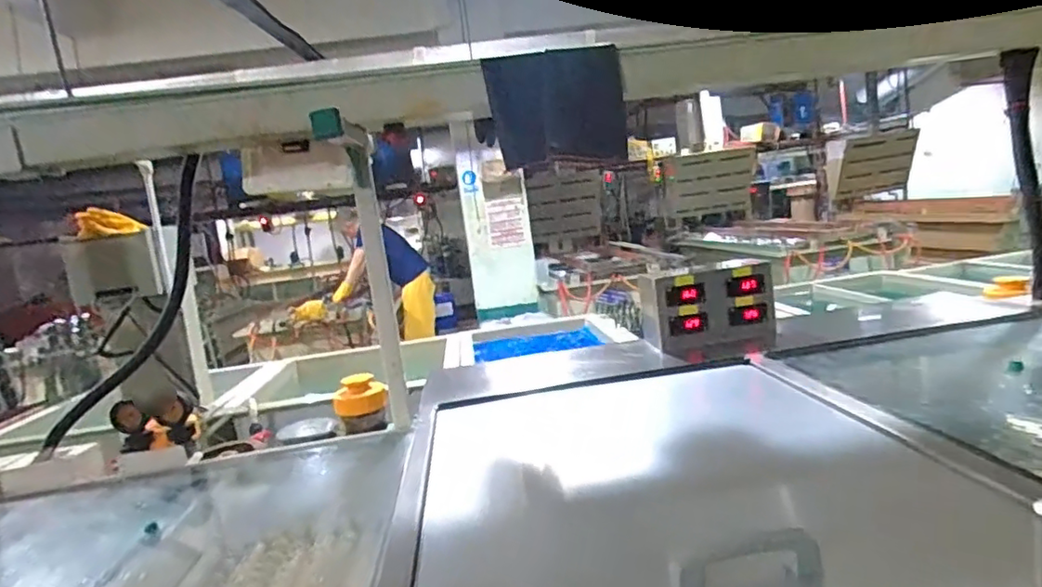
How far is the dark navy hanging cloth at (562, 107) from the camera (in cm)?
126.7
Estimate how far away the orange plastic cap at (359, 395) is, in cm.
159.5
